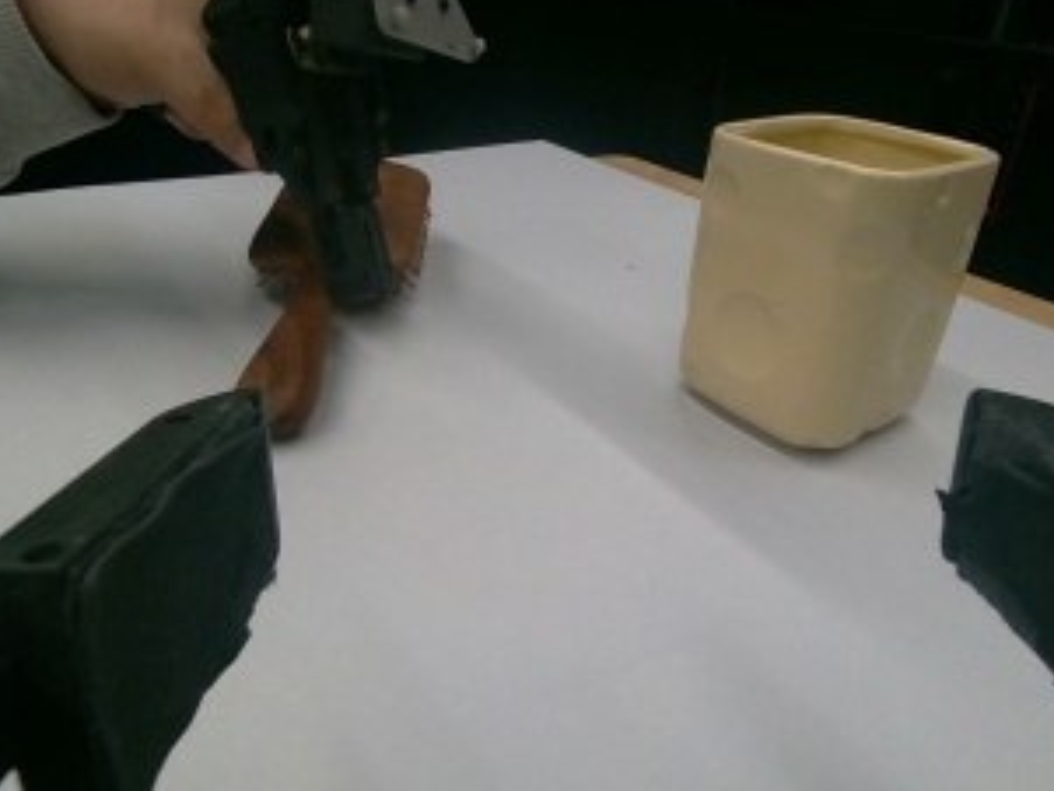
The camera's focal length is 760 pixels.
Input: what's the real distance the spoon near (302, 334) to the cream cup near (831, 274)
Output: They're about 199 mm apart.
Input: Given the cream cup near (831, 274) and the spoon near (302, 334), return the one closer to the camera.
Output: It looks like the cream cup is nearer.
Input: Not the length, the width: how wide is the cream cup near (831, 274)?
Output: Around 97 mm, I'd say.
